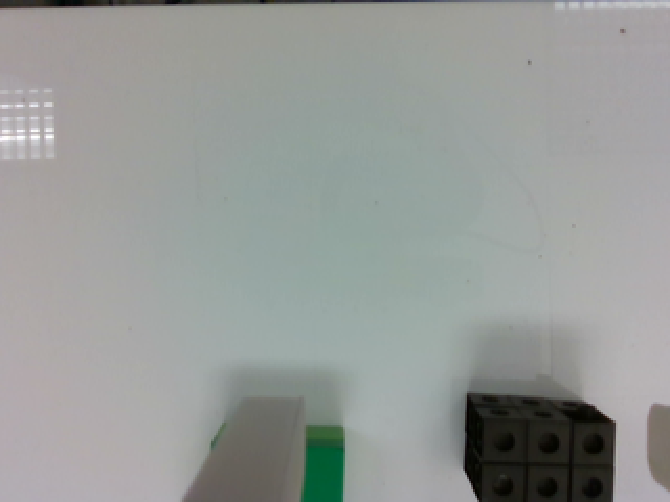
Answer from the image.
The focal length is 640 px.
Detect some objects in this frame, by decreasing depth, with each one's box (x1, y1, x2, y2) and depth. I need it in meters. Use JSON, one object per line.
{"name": "black cube block", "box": [465, 393, 513, 435], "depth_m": 0.302}
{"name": "black cube block", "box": [509, 395, 553, 410], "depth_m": 0.301}
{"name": "green block", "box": [211, 423, 345, 502], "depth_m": 0.288}
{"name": "black cube block", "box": [469, 406, 526, 464], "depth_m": 0.280}
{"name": "black cube block", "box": [565, 406, 616, 466], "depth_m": 0.280}
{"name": "black cube block", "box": [465, 443, 526, 502], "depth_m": 0.279}
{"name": "black cube block", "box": [521, 408, 572, 464], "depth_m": 0.278}

